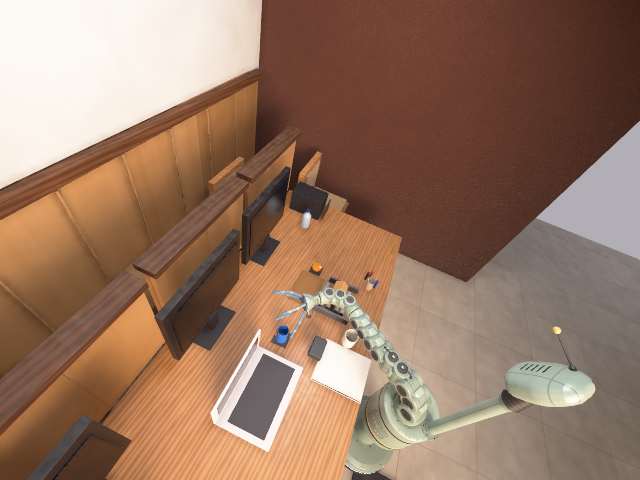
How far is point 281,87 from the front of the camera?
8.766ft

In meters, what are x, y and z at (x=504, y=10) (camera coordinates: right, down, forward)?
(1.173, -1.459, 1.830)

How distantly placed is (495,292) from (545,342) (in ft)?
2.185

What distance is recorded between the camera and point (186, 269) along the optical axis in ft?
4.817

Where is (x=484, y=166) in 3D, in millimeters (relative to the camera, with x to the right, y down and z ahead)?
(1421, -635, 2486)

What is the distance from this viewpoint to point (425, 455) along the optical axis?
84.62 inches

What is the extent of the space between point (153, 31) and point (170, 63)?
7.59 inches

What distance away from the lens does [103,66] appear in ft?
4.463

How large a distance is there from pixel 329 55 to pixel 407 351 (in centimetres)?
266.5

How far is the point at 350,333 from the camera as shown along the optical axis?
1.787m

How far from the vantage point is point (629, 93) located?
187.3 cm

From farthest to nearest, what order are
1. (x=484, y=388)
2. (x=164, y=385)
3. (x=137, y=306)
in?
(x=484, y=388), (x=164, y=385), (x=137, y=306)

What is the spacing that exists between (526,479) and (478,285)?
1802mm

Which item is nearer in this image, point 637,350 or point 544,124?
point 544,124

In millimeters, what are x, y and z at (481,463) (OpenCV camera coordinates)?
(1230, 1703, 2193)

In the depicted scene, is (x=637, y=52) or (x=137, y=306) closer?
(x=137, y=306)

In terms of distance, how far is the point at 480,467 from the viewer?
2.174m

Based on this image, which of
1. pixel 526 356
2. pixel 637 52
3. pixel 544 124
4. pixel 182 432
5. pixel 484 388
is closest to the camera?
pixel 182 432

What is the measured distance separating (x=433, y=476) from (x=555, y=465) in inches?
42.77

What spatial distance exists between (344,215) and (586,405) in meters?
2.883

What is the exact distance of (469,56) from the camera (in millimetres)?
2040

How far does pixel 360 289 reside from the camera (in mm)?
2081

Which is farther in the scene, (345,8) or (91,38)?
(345,8)
